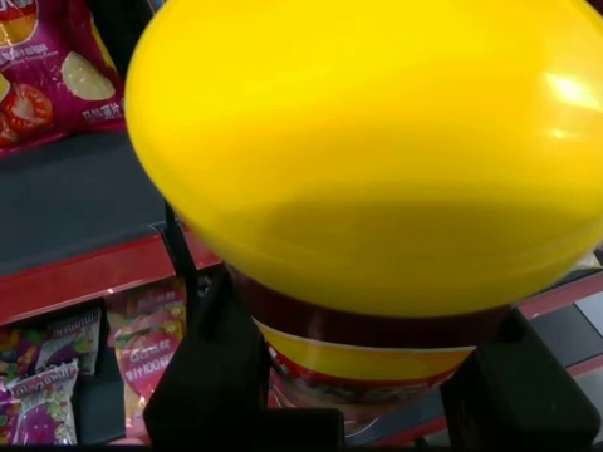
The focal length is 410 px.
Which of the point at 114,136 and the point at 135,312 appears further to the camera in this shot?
the point at 135,312

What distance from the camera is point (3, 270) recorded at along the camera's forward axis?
1.090ft

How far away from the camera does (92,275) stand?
33.7cm

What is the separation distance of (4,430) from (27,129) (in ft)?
1.698

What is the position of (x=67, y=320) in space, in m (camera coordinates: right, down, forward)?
(-0.442, 0.180, 0.781)

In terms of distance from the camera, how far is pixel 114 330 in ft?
2.385

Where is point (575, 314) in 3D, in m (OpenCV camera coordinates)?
(0.751, 0.242, 1.078)

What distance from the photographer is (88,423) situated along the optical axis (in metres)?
0.654

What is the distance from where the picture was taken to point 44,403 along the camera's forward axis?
2.142 feet

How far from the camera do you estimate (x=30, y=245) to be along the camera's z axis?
34.4 cm

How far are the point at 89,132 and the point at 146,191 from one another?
0.478 ft

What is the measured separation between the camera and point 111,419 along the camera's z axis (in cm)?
65.3

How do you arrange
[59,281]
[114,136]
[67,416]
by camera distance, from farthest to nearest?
[67,416] > [114,136] > [59,281]

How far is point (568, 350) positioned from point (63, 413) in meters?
1.119

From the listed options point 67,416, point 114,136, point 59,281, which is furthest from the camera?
point 67,416

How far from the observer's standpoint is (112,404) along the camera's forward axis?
667 mm

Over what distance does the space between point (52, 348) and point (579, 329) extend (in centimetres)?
122.7

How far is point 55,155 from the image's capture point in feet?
1.450

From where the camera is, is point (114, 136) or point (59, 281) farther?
point (114, 136)

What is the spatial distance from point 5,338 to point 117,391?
26.2cm

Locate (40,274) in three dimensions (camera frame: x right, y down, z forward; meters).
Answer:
(-0.208, 0.039, 0.331)

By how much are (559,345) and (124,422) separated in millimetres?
1009
